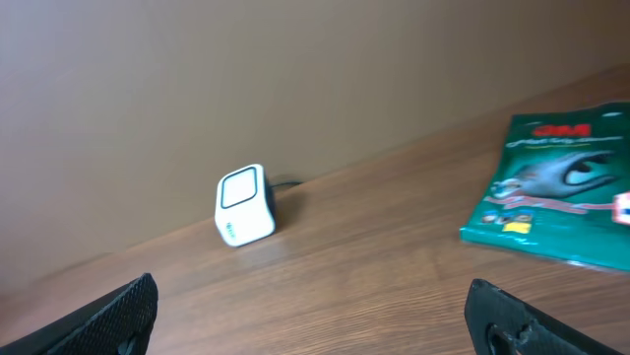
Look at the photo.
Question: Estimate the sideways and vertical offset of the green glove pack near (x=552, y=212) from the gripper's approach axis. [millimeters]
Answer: 238 mm to the right / 92 mm down

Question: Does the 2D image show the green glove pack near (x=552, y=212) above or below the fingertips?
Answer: above

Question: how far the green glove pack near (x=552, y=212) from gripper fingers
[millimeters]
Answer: roughly 325 mm

